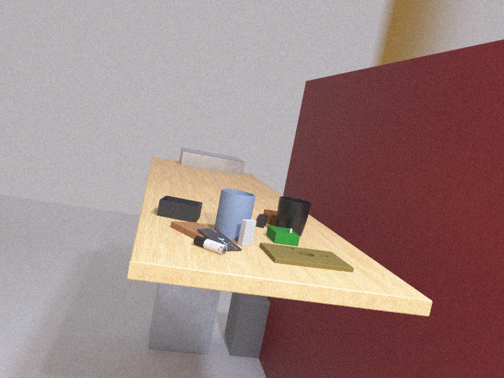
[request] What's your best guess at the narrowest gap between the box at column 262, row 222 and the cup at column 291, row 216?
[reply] Approx. 2.7 cm.
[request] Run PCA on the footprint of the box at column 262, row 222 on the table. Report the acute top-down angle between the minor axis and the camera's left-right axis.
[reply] Approx. 6°.
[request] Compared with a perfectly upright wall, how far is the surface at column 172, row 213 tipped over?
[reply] Approx. 0°.
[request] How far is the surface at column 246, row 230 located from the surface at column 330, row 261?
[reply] Approx. 17.6 cm.
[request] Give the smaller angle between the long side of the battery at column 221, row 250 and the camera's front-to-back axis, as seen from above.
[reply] Approx. 59°.
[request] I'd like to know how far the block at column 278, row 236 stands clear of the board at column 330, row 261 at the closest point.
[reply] Approx. 4.6 cm.
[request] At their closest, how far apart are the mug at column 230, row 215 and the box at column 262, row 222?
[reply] Approx. 9.4 cm.
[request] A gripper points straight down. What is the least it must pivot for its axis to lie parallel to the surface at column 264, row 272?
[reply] Approx. 90°.
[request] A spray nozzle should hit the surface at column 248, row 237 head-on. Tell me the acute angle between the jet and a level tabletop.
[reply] Approx. 0°.
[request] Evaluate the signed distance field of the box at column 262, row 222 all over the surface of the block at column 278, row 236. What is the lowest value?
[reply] Approx. 7.2 cm.
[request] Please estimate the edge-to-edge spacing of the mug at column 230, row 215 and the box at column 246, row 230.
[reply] Approx. 2.2 cm.
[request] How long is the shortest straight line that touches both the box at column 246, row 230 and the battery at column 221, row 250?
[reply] Approx. 8.5 cm.
